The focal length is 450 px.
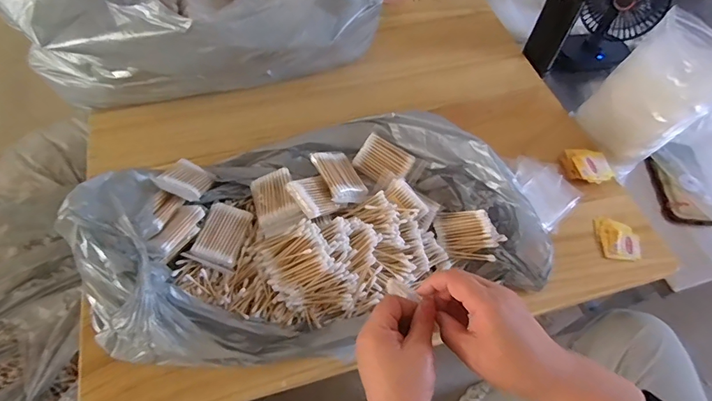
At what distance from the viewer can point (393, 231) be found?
22.06 inches

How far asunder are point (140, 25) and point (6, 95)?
127.8 cm

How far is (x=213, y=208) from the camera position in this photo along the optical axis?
57.6cm

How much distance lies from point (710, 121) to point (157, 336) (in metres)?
0.978

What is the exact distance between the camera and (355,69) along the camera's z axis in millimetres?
808

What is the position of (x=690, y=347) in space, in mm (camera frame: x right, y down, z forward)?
(832, 364, 1107)

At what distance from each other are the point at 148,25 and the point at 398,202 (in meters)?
0.350

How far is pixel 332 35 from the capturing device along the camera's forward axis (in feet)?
2.172

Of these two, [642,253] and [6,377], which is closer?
[642,253]

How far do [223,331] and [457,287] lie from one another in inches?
10.06

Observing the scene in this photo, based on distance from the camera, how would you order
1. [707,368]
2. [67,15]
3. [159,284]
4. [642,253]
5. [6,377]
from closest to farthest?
[159,284] → [67,15] → [642,253] → [6,377] → [707,368]

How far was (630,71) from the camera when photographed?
26.31 inches

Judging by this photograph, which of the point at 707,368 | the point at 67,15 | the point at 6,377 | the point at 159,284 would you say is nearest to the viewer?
the point at 159,284

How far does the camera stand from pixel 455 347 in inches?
15.36

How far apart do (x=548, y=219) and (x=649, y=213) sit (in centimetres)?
27.4

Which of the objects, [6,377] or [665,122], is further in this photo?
[6,377]

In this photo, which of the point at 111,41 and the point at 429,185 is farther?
the point at 429,185

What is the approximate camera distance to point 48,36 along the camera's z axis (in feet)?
1.694

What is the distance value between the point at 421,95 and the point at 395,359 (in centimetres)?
53.8

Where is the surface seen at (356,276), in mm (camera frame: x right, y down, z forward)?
(0, 92, 541)

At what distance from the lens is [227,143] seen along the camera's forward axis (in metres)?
0.712

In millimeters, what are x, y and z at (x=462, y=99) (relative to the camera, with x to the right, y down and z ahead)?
(190, -181, 796)

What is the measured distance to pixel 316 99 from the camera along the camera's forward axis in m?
0.765
